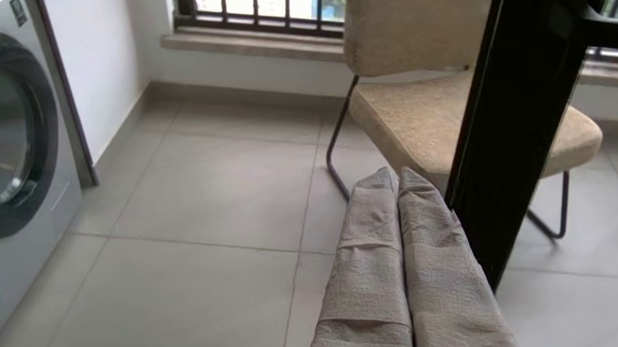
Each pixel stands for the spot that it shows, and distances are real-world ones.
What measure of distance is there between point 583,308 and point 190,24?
1.765 m

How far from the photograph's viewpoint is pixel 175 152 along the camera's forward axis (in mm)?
2005

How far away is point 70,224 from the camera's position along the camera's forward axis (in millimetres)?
1706

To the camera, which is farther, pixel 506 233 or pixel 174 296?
pixel 174 296

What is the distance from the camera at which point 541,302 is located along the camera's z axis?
4.848 feet

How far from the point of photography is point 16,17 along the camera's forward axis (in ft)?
4.481

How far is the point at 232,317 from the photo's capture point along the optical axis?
4.705 feet

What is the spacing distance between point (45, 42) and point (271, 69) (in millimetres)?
887

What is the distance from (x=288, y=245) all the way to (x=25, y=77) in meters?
0.815

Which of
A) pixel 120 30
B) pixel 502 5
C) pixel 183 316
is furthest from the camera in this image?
pixel 120 30

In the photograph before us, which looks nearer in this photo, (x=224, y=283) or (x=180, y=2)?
(x=224, y=283)

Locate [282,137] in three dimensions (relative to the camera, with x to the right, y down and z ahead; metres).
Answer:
(-0.094, -0.127, 2.080)

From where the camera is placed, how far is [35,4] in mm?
1462

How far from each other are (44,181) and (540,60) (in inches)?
53.83

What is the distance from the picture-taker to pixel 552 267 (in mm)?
1582

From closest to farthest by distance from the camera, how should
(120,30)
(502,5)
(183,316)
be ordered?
(502,5), (183,316), (120,30)

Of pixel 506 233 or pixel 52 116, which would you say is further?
pixel 52 116

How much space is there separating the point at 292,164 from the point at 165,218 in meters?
0.486

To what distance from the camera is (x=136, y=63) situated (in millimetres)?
2127

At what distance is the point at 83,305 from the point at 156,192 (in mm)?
481

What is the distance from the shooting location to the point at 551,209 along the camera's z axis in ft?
5.809

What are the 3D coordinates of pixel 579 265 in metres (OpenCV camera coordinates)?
(0.841, 0.287, 1.587)

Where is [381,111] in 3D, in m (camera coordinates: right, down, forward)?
(0.212, -0.171, 1.546)
